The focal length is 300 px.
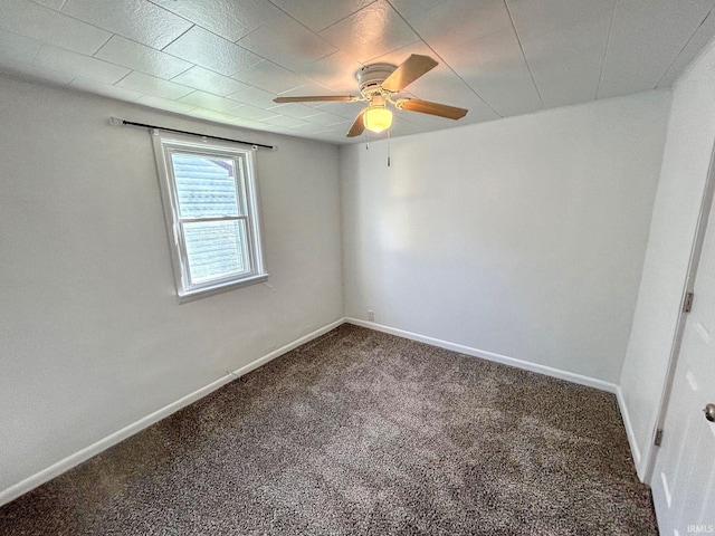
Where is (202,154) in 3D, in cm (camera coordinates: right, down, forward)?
(-128, -94, 247)

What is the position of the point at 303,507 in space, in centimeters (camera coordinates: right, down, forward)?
(-28, 126, 157)

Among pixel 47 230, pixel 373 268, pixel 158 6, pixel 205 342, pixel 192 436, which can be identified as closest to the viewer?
pixel 158 6

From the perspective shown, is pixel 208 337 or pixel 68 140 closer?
pixel 68 140

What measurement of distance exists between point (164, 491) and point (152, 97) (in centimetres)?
234

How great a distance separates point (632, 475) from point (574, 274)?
1363 millimetres

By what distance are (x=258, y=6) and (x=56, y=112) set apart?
1515mm

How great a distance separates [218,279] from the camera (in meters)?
2.67

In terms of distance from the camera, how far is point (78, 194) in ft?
5.92

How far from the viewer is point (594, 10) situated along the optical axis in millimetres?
1103

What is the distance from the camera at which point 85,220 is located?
6.04ft

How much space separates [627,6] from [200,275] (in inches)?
115

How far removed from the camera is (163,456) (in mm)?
1934

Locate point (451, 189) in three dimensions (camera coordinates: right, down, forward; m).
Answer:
(0.92, -0.77, 2.91)

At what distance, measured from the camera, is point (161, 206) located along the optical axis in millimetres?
2176

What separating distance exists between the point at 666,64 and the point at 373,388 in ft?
9.07

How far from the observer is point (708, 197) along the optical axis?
1260mm

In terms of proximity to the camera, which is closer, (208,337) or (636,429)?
(636,429)

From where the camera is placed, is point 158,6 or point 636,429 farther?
point 636,429

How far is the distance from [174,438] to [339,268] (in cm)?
238

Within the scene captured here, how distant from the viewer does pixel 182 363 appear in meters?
2.41

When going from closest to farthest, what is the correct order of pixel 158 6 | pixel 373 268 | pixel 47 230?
pixel 158 6 < pixel 47 230 < pixel 373 268

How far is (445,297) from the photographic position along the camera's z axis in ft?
10.4
